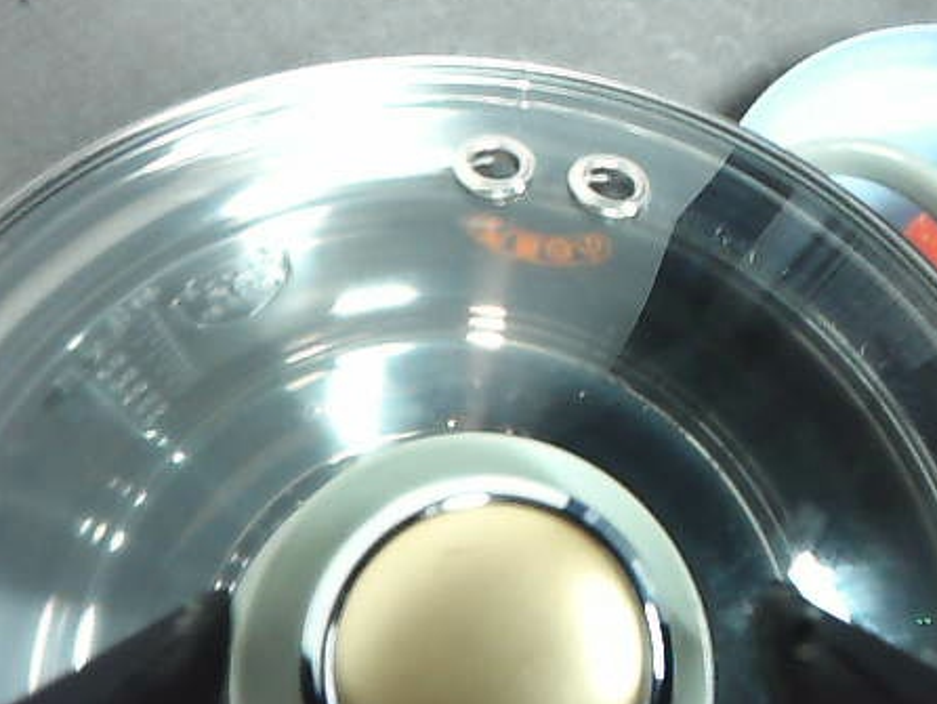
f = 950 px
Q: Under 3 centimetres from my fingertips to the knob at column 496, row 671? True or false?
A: True
